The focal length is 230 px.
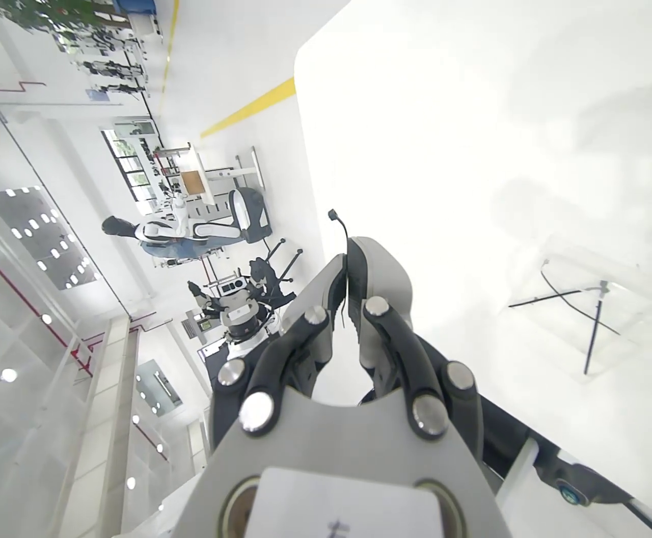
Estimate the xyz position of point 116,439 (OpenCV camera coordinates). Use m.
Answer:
(-4.068, 3.346, 4.014)

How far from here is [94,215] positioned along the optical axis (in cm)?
489.3

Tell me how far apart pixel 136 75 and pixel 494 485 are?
7633 millimetres

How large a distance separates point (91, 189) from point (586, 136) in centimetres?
736.6

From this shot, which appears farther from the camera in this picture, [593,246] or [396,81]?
[396,81]

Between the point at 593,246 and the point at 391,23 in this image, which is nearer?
the point at 593,246

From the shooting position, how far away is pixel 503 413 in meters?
0.671

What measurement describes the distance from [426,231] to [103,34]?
6.662m

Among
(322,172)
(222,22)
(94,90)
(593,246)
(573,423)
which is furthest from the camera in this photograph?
(94,90)

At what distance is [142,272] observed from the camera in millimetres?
5428

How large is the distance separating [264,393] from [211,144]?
473.8 centimetres

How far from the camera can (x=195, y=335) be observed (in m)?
5.608

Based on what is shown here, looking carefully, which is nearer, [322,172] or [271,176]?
[322,172]

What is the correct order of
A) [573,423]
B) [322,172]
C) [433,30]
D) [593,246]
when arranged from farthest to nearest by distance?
[322,172] > [573,423] > [433,30] > [593,246]

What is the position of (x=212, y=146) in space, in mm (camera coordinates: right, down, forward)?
(-2266, -1773, 3848)

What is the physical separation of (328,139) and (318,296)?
17.30 inches

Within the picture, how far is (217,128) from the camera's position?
10.910 ft

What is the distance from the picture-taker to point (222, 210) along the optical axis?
3.122 metres

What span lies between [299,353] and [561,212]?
276mm

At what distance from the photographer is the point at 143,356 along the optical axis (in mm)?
5357

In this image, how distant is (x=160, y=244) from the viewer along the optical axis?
256.0 centimetres

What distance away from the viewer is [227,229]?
279.6cm

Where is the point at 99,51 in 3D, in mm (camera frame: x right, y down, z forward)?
(-4676, -3787, 4265)
